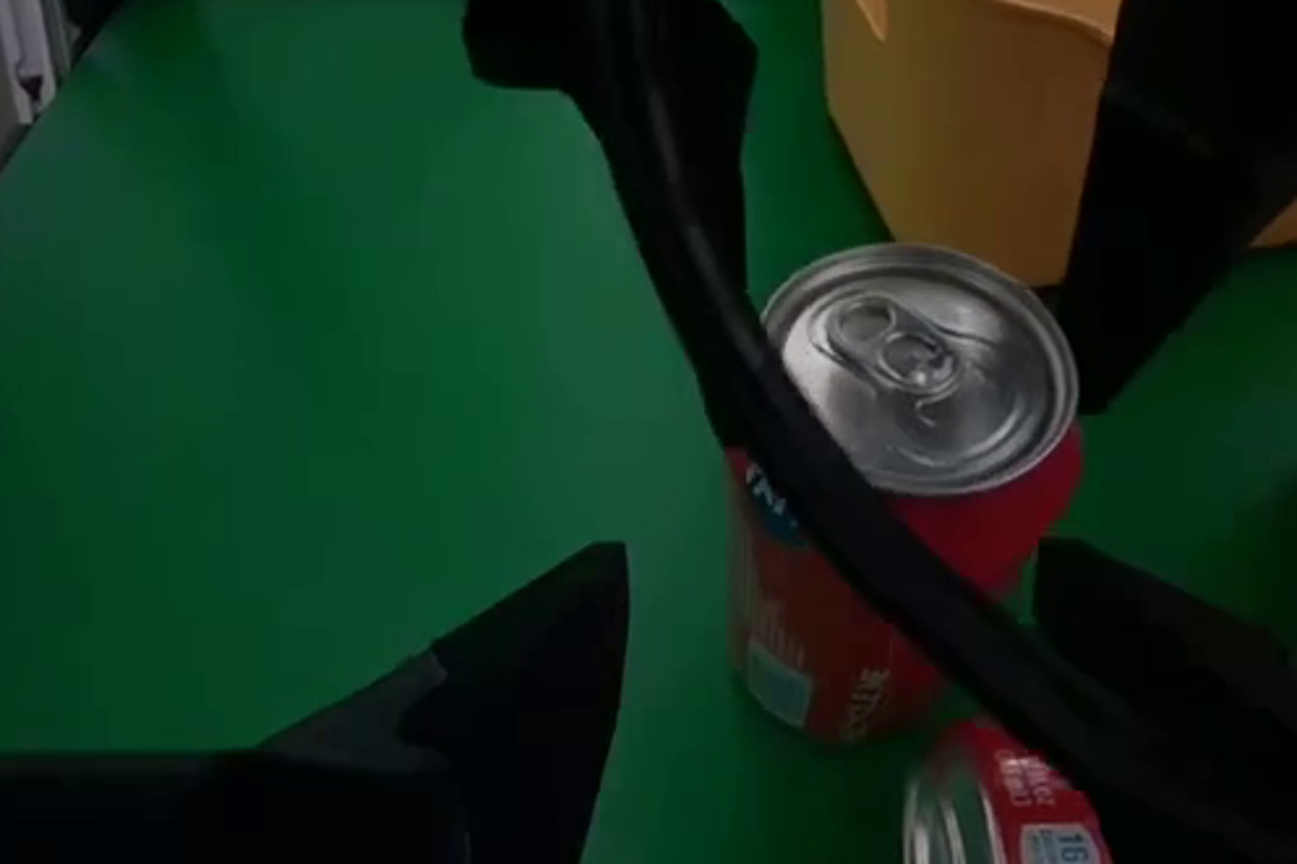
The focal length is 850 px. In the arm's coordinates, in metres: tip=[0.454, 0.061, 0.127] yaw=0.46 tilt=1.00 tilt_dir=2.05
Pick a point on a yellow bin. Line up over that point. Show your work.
Yellow bin: at (966, 35)
Spot straight below the gripper: (789, 810)
Gap right in the picture ~ 0.052 m
Gap up in the picture ~ 0.174 m
Picture right, in the arm's axes = (cos(yaw), sin(yaw)) = (cos(0.46), sin(0.46)) = (0.896, 0.444)
Picture up, in the arm's axes = (-sin(yaw), cos(yaw)) = (-0.444, 0.896)
Move = gap right * picture right + gap up * picture up = 0.052 * (0.896, 0.444) + 0.174 * (-0.444, 0.896) = (-0.031, 0.179) m
Goal = tip + move = (0.454, 0.061) + (-0.031, 0.179) = (0.423, 0.240) m
Distance to move = sqrt((-0.031)**2 + 0.179**2) = 0.182 m
Lined up to begin with (within 0.02 m)? 0.182 >= 0.02, so no
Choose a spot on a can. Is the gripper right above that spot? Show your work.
Can: at (919, 343)
Spot straight below the gripper: (789, 810)
Gap right in the picture ~ 0.022 m
Gap up in the picture ~ 0.051 m
Picture right, in the arm's axes = (cos(yaw), sin(yaw)) = (cos(0.46), sin(0.46)) = (0.896, 0.444)
Picture up, in the arm's axes = (-sin(yaw), cos(yaw)) = (-0.444, 0.896)
Move = gap right * picture right + gap up * picture up = 0.022 * (0.896, 0.444) + 0.051 * (-0.444, 0.896) = (-0.003, 0.055) m
Goal = tip + move = (0.454, 0.061) + (-0.003, 0.055) = (0.451, 0.116) m
Distance to move = sqrt((-0.003)**2 + 0.055**2) = 0.055 m
Lined up (within 0.02 m)? 0.055 >= 0.02, so no
